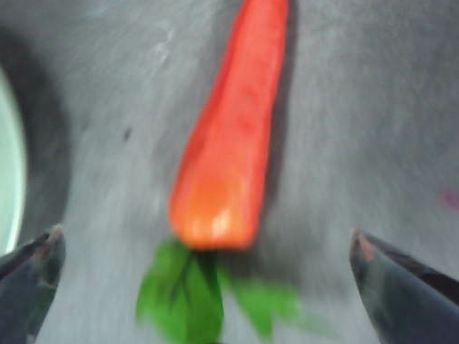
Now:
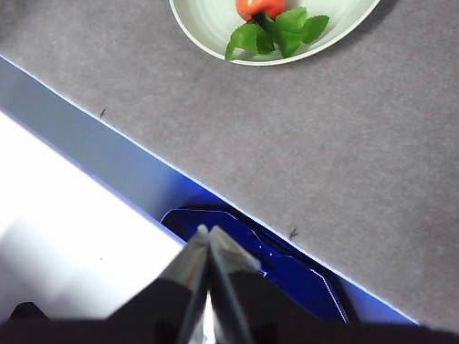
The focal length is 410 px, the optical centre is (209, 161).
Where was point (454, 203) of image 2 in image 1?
out of view
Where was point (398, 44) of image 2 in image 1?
[83, 276]
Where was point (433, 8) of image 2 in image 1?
[114, 210]
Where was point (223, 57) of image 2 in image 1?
out of view
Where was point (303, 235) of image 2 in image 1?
out of view
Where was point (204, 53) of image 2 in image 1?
out of view
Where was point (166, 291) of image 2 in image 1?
on the gripper
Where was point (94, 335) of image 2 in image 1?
on the gripper
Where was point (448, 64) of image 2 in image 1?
hidden
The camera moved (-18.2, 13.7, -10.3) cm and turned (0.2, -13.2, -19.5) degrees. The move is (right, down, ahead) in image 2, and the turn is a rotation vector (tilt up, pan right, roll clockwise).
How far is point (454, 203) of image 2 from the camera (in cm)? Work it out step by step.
In image 1: out of view, so can't triangulate
Estimated depth: about 29.4 cm
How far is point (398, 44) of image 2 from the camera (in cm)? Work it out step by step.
In image 1: (83, 276)
Lens distortion: small
With the camera's turn undone = (83, 276) rotated by (-0.2, 13.2, 19.5) degrees = (150, 241)
Parallax in x = 150 - 398 = -248 px
Pixels from centre = 150 - 209 = -59 px
Depth = (focal length * move right - pixels from centre * move ahead) / parallax = (410 * (-18.2) - (-59) * (-10.3)) / (-248) = (-7462 - 607.7) / (-248) = -8069.7 / (-248) = 32.5 cm
